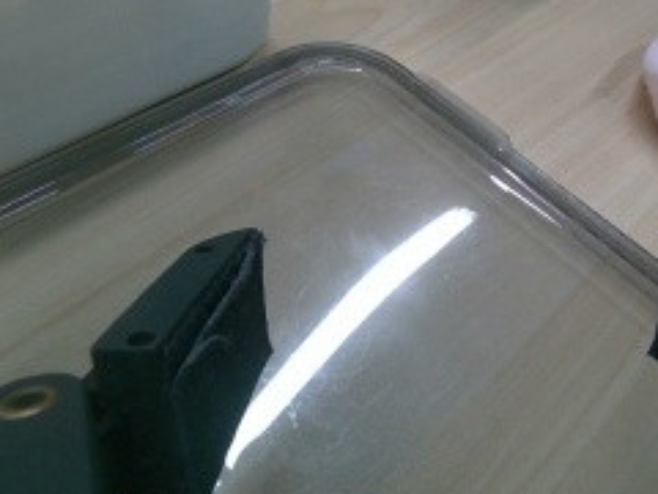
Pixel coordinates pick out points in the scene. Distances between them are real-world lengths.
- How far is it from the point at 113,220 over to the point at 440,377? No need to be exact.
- 4 inches.
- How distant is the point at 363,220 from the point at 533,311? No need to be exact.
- 2 inches.
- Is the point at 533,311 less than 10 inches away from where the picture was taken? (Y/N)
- Y.
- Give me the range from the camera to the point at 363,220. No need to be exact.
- 7 inches.
